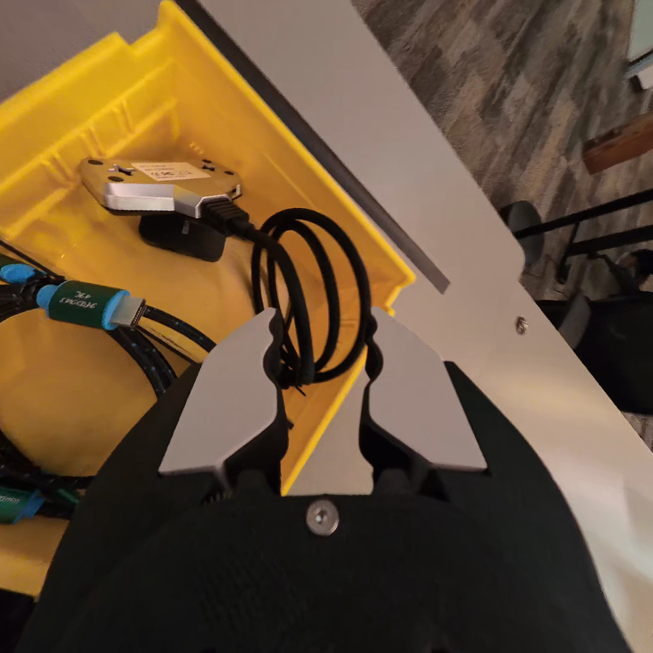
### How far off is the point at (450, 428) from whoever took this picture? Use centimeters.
Estimated at 7.1 cm.

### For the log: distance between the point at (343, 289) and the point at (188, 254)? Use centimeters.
I'd say 14.1 cm.

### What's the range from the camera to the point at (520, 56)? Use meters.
1.718 m or so.

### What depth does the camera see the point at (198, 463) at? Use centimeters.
Estimated at 6.3 cm.

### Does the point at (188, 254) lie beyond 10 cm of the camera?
Yes.

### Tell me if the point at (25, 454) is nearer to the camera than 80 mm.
No.

